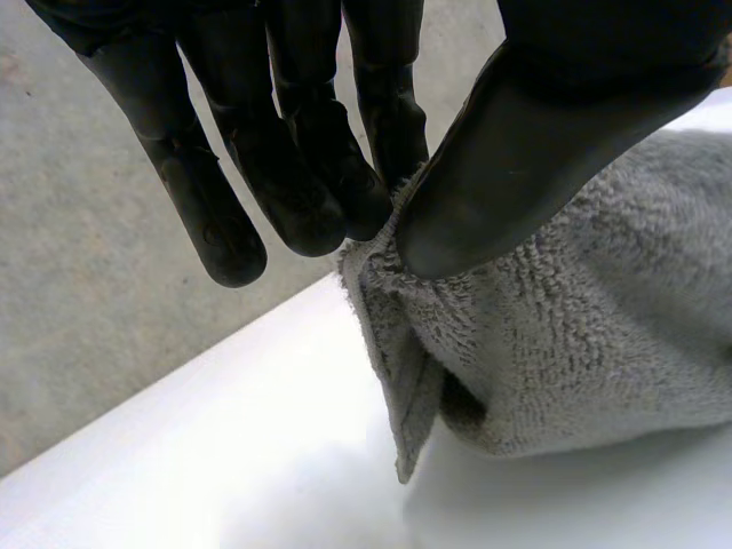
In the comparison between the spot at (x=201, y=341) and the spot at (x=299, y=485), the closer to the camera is the spot at (x=299, y=485).
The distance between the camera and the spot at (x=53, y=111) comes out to fifty-two centimetres.
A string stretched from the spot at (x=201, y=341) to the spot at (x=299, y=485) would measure thirty-seven centimetres.
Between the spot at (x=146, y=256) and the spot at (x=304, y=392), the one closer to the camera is the spot at (x=304, y=392).
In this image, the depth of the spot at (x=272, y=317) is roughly sixty-four centimetres.
